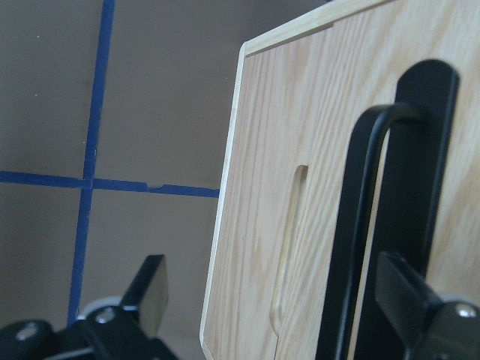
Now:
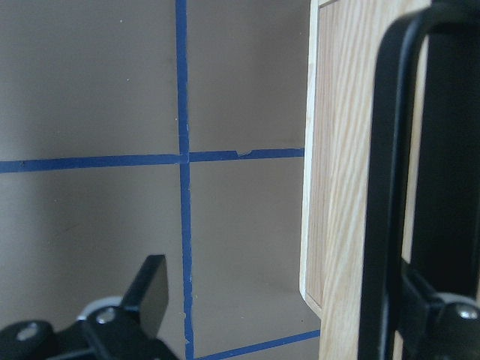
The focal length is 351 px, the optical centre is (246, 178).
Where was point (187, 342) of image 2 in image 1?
out of view
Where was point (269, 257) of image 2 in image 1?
[170, 298]
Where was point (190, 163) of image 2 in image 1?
[94, 190]
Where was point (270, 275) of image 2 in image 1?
[169, 318]
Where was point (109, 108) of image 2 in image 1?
[10, 121]
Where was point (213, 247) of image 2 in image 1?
[108, 281]
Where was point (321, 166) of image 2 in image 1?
[229, 209]
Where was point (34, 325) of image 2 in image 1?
on the gripper
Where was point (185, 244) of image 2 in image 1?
[76, 275]
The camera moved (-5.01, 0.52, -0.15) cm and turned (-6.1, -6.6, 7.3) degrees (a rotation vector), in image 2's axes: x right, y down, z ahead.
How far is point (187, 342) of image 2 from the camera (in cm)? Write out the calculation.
Same point in image 1: out of view, so can't triangulate
Depth ≈ 39.4 cm
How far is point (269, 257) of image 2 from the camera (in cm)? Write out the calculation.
Same point in image 1: (170, 298)
Lens distortion: small
Without the rotation = (170, 298) rotated by (6.1, 6.6, -7.3) degrees = (226, 262)
Shift in x = 226 − 269 = -43 px
Pixels from centre = 226 − 246 = -20 px
Depth = (focal length × move right − pixels from centre × move ahead) ÷ shift = (351 × (-5.01) − (-20) × (-0.15)) ÷ (-43) = (-1758.51 − 3) ÷ (-43) = -1761.51 ÷ (-43) = 41.0 cm
